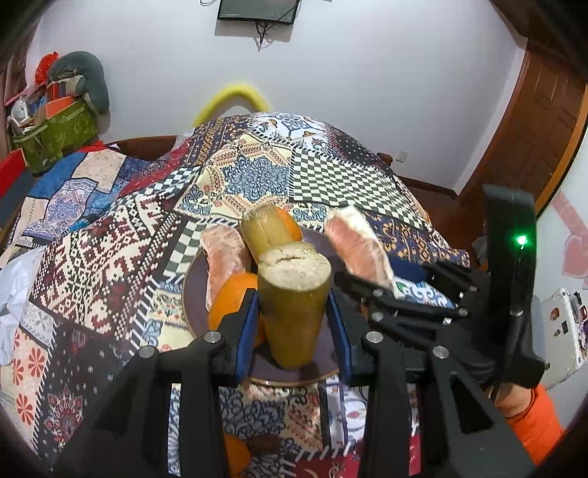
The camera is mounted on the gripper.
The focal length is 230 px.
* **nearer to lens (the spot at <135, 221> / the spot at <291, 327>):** the spot at <291, 327>
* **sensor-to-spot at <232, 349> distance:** 7.3 centimetres
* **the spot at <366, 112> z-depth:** 127.1 centimetres
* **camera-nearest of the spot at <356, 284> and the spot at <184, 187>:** the spot at <356, 284>
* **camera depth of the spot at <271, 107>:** 119.2 centimetres
